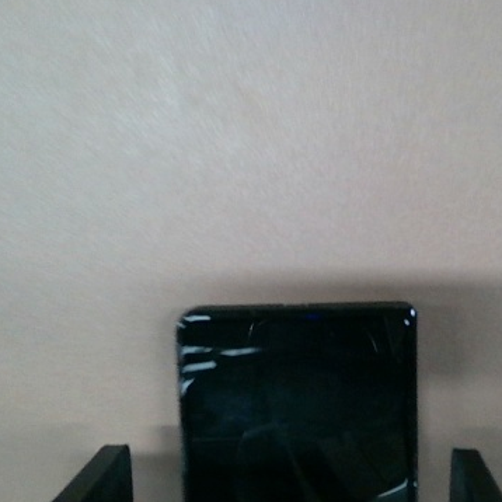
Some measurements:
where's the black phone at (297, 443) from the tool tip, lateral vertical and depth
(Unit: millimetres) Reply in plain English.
1 millimeter to the right, 10 millimeters up and 9 millimeters back to reach the black phone at (297, 443).

